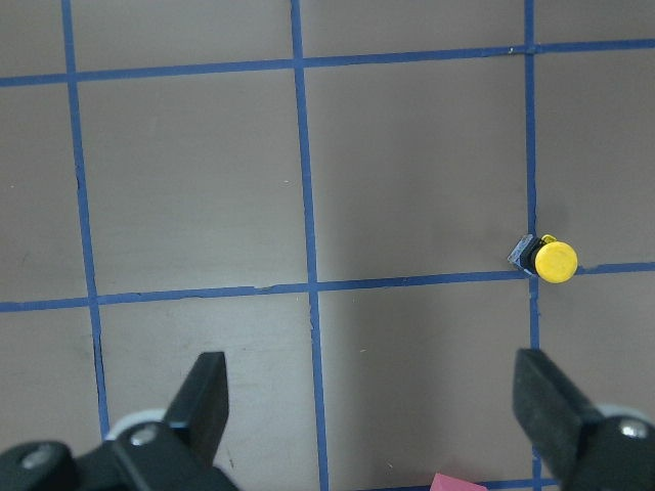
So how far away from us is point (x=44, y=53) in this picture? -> 49.1 centimetres.
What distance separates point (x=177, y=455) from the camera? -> 9.1 centimetres.
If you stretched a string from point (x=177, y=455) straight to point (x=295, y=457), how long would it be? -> 47.9 centimetres.
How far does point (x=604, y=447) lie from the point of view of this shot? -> 9.2 centimetres.
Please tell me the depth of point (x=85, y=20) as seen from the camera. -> 48.9 centimetres.
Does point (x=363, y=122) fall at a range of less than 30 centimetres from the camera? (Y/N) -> N.
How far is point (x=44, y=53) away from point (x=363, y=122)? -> 33.7 centimetres.
